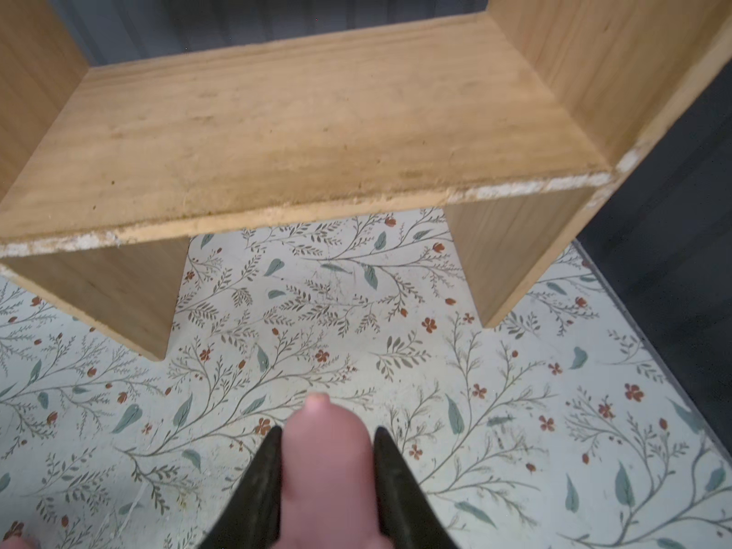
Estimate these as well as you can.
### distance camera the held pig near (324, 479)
About 7.5 cm.

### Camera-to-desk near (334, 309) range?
About 37.6 cm.

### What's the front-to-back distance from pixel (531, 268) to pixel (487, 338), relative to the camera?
About 9.4 cm.

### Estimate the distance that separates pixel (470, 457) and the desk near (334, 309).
About 19.4 cm.

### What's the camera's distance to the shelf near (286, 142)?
About 19.8 cm.

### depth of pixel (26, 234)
About 16.0 cm.

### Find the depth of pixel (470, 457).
About 30.5 cm.

